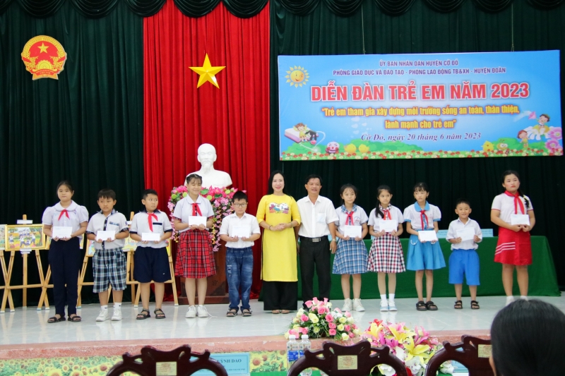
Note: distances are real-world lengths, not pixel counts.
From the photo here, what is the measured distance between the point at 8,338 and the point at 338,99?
4.30m

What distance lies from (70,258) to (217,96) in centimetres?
263

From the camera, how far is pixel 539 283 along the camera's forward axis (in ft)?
21.3

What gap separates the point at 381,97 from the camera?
273 inches

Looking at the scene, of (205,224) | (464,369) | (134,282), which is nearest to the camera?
(464,369)

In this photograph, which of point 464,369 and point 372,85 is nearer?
point 464,369

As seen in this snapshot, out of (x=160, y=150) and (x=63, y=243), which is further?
(x=160, y=150)

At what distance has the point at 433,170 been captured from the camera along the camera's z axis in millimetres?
7070

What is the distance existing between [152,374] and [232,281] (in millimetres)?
3651

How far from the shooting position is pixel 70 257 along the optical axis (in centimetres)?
538

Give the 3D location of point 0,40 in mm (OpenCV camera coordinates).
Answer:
(-3341, -1748, 6828)

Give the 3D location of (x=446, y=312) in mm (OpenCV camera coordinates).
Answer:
(1568, 1187, 5508)

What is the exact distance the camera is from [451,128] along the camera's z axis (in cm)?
692

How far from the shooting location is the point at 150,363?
6.03 feet

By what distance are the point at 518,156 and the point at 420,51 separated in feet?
5.81

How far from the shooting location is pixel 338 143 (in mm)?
6840

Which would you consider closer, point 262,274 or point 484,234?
point 262,274

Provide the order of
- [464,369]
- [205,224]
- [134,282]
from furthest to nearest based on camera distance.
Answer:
[134,282] > [205,224] > [464,369]

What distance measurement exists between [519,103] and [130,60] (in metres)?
4.72

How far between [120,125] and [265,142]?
1764 mm

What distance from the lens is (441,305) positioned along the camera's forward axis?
6.00 metres

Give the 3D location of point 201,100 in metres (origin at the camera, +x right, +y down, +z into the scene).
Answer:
(-0.97, -1.05, 6.92)

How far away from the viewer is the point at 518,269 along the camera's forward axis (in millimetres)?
5586
